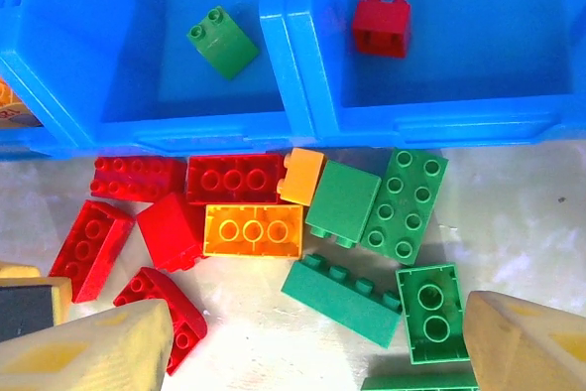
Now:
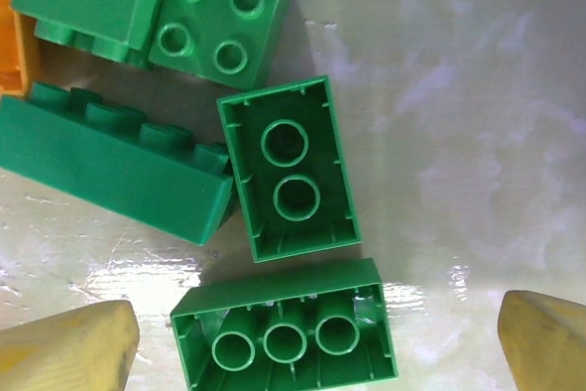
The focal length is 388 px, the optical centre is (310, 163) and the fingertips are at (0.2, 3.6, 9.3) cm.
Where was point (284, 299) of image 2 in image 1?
[426, 389]
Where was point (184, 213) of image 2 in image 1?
[378, 330]
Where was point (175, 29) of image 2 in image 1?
[376, 233]
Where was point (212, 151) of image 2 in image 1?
[392, 297]
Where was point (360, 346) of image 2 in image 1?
out of view
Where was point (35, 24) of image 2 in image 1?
[310, 228]
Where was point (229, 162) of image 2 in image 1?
[400, 304]
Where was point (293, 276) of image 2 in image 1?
[429, 378]
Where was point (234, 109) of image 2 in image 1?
[403, 276]
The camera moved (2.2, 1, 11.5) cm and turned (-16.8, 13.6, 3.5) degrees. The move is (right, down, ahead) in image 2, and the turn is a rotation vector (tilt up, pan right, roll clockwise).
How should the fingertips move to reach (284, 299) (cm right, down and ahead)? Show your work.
In image 1: (426, 389)
Lens distortion: small
Corrected for the turn = (426, 389) rotated by (16.8, -13.6, -3.5) degrees = (331, 246)
Shift in y = 246 - 299 = -53 px
Pixels from centre = 246 - 163 = 83 px
Depth = (focal length · move down - pixels from centre · move ahead) / shift = (388 · 1 - 83 · 11.5) / (-53) = (388 - 954.5) / (-53) = -566.5 / (-53) = 10.7 cm
Right of the camera = (x - centre x) · depth / focal length = (284 - 310) · 10.7 / 388 = -0.7 cm
Down from the camera = (y - centre y) · depth / focal length = (299 - 163) · 10.7 / 388 = 3.8 cm
Offset = (right, down, depth) - fingertips = (-0.7, 3.8, 10.7) - (0.2, 3.6, 9.3) = (-0.9, 0.2, 1.4) cm
Would the fingertips close on that exact spot? maybe
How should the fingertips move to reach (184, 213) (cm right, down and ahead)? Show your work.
In image 1: (378, 330)
Lens distortion: small
Corrected for the turn = (378, 330) rotated by (16.8, -13.6, -3.5) degrees = (289, 204)
Shift in x = 289 - 184 = 105 px
Pixels from centre = 289 - 310 = -21 px
Depth = (focal length · move right - pixels from centre · move ahead) / shift = (388 · 2.2 - (-21) · 11.5) / 105 = (853.6 - (-241.5)) / 105 = 1095.1 / 105 = 10.4 cm
Right of the camera = (x - centre x) · depth / focal length = (184 - 310) · 10.4 / 388 = -3.4 cm
Down from the camera = (y - centre y) · depth / focal length = (213 - 163) · 10.4 / 388 = 1.3 cm
Offset = (right, down, depth) - fingertips = (-3.4, 1.3, 10.4) - (0.2, 3.6, 9.3) = (-3.6, -2.3, 1.1) cm
Would the fingertips close on that exact spot? no
